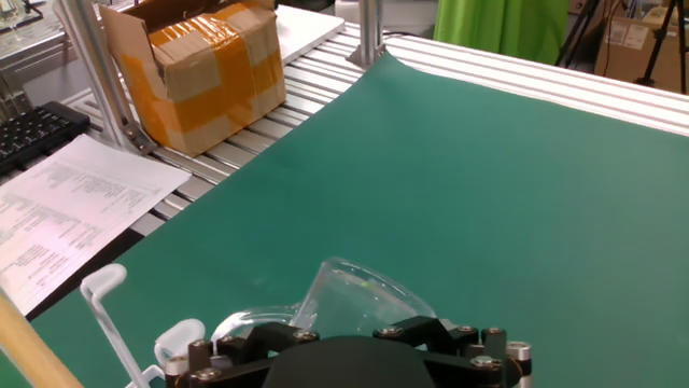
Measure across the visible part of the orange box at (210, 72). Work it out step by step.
True size: about 22.0 cm
Edge pixels: (127, 84), (281, 62)
Size in pixels = sqrt((281 - 127)^2 + (84 - 62)^2) = 156 px
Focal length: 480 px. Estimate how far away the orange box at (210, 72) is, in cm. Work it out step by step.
Distance from the camera = focal length * true size / size in pixels = 480 * 22.0 / 156 = 67.7 cm
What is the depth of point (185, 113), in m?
0.646
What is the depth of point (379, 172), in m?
0.637
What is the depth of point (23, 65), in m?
1.222
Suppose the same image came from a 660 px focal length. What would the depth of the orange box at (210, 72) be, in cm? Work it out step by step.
Distance from the camera = focal length * true size / size in pixels = 660 * 22.0 / 156 = 93.1 cm
